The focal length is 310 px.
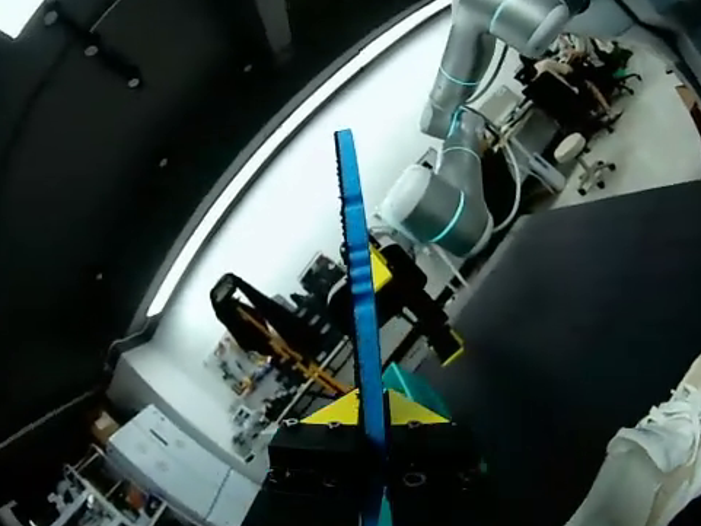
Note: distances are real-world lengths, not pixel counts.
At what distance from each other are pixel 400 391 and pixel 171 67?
2.769 metres

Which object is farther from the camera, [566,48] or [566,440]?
[566,48]

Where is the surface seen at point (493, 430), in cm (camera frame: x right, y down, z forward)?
(24.8, 29.9, 44.6)

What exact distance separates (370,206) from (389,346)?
1.516 meters

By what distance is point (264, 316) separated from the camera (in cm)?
243.2

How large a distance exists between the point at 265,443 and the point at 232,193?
2.499 metres

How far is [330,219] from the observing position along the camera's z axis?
3.210m

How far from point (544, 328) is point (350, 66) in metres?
3.344

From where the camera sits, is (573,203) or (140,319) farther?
(140,319)

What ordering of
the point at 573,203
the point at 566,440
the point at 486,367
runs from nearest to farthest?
the point at 566,440, the point at 486,367, the point at 573,203

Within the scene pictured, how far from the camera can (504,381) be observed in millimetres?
521

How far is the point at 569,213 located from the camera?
2.311 ft

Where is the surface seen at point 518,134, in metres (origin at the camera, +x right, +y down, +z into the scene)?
(2.001, -1.595, 3.123)

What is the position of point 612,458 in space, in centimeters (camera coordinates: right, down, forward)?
(21.3, 16.2, 14.4)

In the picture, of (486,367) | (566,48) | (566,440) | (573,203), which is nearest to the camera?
(566,440)

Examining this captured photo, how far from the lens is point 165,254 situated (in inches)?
114.59

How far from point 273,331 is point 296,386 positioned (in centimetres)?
73.6

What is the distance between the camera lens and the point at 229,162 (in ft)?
9.544

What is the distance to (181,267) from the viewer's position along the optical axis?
9.673ft

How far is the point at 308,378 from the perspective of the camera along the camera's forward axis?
109.42 inches

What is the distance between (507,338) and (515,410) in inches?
8.11

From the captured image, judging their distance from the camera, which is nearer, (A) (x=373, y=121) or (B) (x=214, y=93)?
(B) (x=214, y=93)

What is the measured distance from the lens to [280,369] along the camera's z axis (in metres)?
2.787
